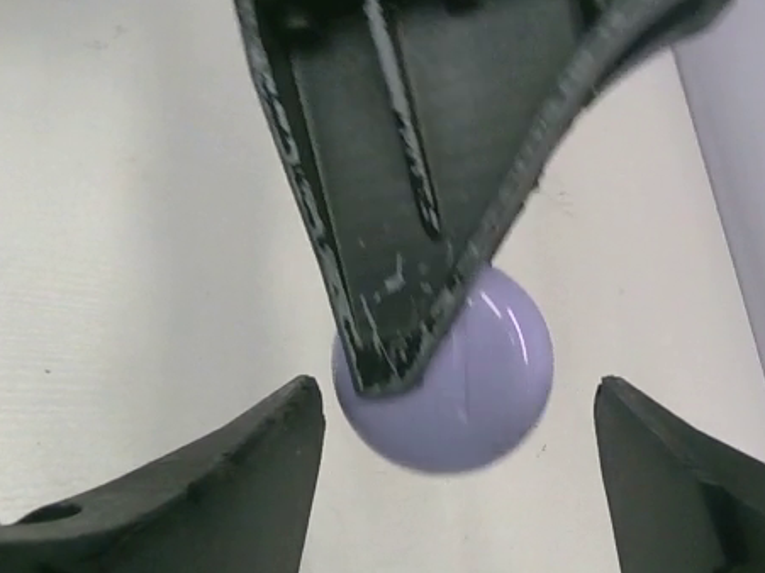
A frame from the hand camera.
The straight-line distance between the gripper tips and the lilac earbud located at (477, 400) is 12 millimeters.
